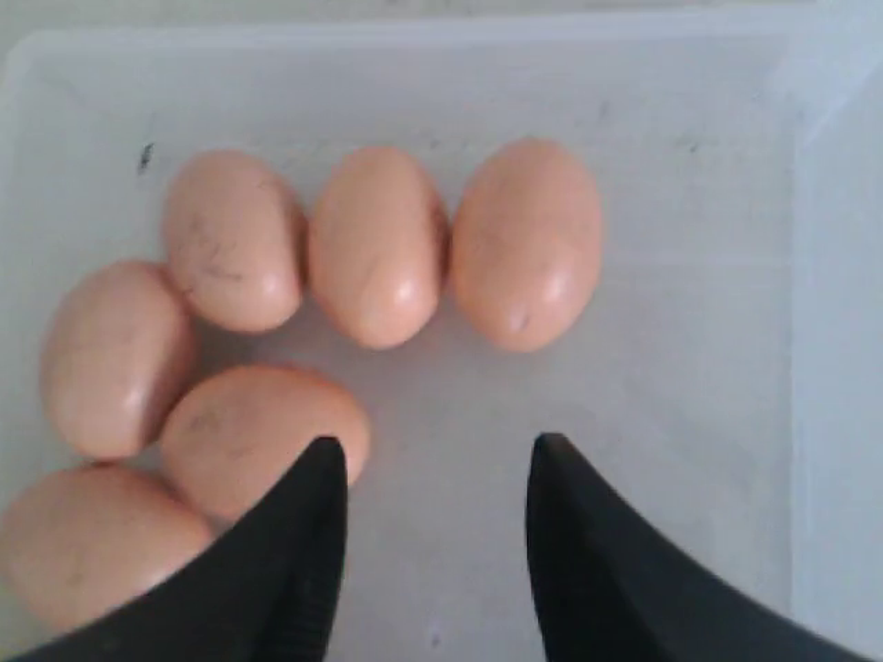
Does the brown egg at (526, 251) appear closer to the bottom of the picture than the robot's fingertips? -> No.
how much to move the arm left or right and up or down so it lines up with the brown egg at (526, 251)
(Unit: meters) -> 0.024 m right and 0.022 m up.
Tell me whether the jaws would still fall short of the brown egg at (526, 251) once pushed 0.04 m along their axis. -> yes
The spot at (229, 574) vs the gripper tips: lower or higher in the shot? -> Lower.
